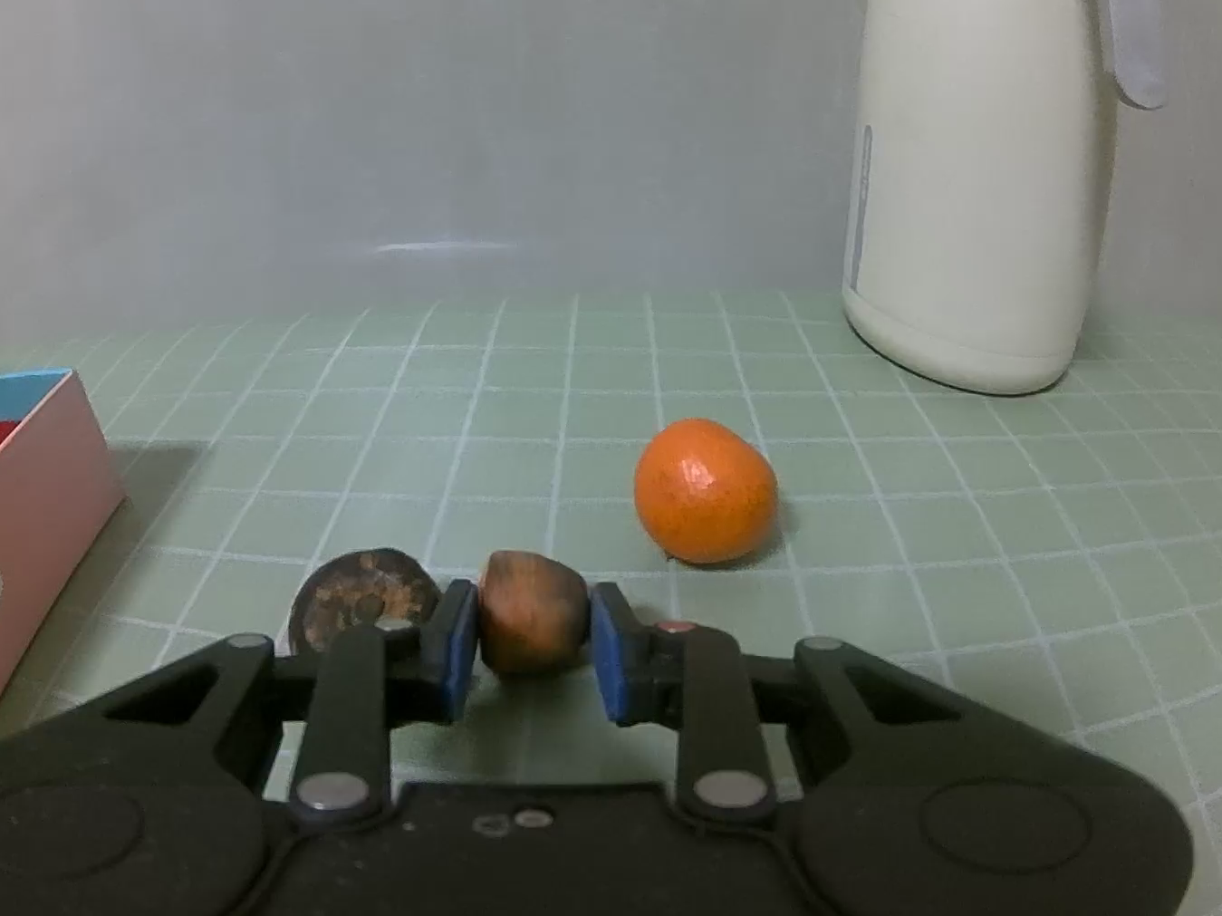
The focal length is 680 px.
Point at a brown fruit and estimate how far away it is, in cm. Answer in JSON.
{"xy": [533, 597], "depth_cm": 12.8}
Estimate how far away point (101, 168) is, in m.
0.381
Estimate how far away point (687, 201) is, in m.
0.355
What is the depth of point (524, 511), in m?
0.216
